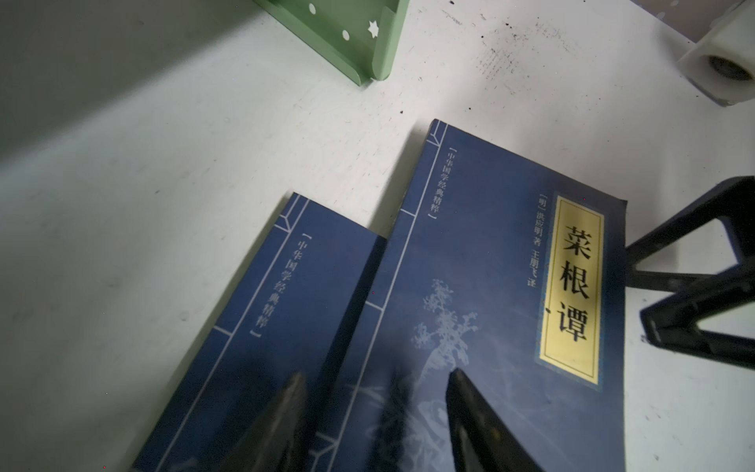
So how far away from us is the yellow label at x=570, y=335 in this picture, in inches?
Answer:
5.3 inches
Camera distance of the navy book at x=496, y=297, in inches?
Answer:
5.3 inches
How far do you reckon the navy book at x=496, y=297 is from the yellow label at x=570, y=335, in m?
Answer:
0.041 meters
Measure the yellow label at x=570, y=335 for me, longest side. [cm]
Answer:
9.3 centimeters
